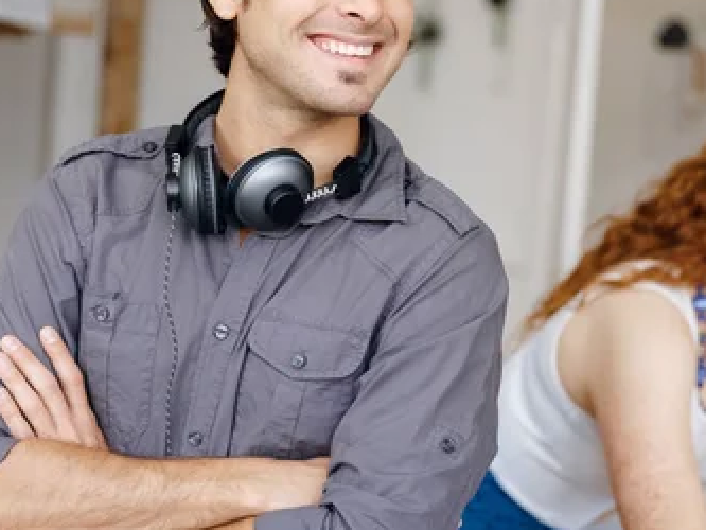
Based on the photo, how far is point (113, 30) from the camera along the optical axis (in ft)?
19.1

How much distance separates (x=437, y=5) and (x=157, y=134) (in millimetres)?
4250

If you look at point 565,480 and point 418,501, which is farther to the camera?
point 565,480

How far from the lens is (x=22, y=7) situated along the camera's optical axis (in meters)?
4.10

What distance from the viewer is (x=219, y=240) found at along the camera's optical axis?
5.46ft

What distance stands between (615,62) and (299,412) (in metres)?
4.98

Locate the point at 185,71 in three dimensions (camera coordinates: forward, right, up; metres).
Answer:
(6.06, -0.61, 0.71)

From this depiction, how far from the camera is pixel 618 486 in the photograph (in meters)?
2.09

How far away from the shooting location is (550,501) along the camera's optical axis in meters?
2.39

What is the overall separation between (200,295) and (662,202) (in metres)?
1.00

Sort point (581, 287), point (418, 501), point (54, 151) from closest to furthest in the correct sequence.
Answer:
point (418, 501), point (581, 287), point (54, 151)

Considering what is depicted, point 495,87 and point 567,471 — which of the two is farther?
point 495,87

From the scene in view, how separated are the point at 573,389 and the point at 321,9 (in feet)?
2.96

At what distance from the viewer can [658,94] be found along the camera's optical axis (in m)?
6.29

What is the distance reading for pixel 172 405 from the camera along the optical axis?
64.0 inches

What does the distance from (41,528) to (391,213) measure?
46cm

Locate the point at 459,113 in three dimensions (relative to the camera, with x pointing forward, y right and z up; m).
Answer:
(5.94, 0.38, 0.55)

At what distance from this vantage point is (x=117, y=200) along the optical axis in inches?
67.1

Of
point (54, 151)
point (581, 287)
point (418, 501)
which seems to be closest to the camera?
point (418, 501)

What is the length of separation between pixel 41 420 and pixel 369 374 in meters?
0.32

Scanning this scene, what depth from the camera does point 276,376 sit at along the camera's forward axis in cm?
160

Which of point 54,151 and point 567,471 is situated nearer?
point 567,471

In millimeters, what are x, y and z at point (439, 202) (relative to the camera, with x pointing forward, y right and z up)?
(1680, 89, 64)
